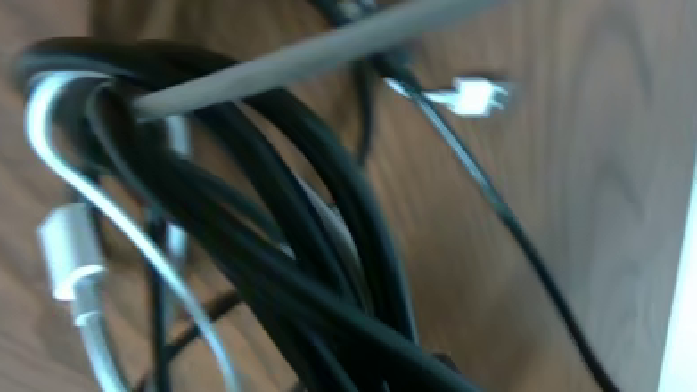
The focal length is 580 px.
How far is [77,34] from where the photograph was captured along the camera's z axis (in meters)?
0.14

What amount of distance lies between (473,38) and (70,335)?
16.6 centimetres

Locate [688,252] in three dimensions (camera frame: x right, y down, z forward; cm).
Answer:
(30.5, 5.1, 49.4)

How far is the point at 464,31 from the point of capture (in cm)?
20.6

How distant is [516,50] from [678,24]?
129mm

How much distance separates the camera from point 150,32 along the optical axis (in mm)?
147

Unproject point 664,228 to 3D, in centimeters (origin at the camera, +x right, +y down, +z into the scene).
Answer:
(25.3, 2.7, 44.4)

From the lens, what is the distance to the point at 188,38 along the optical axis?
15.3cm

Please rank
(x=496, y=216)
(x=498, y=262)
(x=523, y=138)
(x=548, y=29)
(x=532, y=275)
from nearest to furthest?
(x=548, y=29) → (x=523, y=138) → (x=496, y=216) → (x=498, y=262) → (x=532, y=275)

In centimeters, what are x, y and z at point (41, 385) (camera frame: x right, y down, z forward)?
(-9.3, 5.8, 18.5)

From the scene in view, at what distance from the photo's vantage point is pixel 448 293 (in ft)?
0.97

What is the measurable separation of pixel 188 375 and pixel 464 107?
0.14 metres

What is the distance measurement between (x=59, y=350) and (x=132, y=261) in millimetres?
34

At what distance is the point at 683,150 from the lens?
38.4 centimetres

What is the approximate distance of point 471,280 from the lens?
0.30 m

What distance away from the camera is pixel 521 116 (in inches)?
9.99

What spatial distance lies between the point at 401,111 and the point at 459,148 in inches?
1.58

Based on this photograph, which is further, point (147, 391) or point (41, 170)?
point (147, 391)

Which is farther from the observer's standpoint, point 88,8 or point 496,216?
point 496,216

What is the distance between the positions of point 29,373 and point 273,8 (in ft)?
0.42

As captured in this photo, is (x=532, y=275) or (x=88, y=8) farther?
(x=532, y=275)

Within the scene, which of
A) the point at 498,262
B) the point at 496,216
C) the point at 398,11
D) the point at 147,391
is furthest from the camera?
the point at 498,262

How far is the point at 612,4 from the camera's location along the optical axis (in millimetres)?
249
